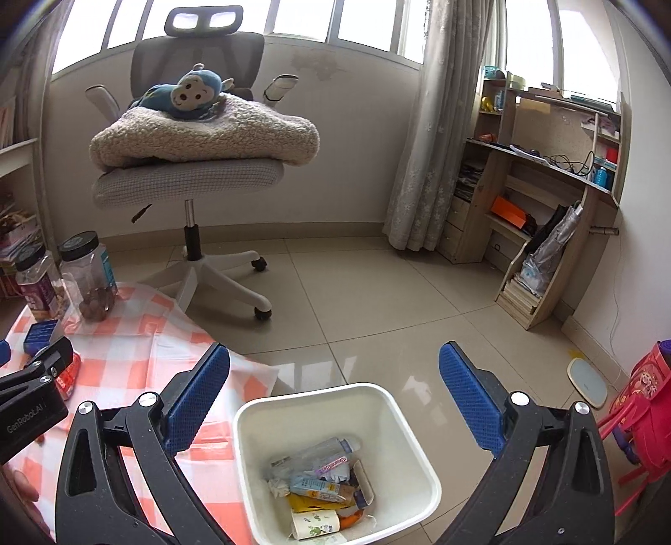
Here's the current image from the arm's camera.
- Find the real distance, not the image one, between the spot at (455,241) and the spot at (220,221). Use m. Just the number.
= 1.288
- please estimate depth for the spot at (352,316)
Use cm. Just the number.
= 91.2
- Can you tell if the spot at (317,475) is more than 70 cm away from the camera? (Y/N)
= N
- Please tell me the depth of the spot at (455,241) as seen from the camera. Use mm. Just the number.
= 1363
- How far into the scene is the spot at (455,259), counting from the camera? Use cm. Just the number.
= 139.4
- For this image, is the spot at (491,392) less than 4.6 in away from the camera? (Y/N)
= Y
